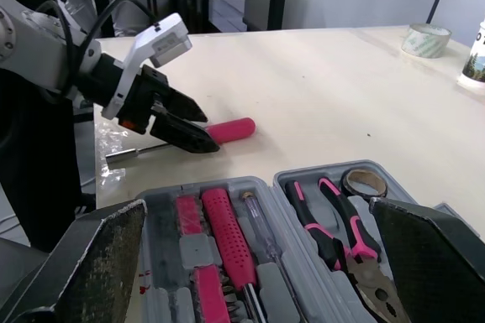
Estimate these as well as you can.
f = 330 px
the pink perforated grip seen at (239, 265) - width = 21 millimetres.
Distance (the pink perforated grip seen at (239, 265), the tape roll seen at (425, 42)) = 632 millimetres.
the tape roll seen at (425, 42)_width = 73 millimetres.
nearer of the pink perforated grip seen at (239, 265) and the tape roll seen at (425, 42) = The pink perforated grip.
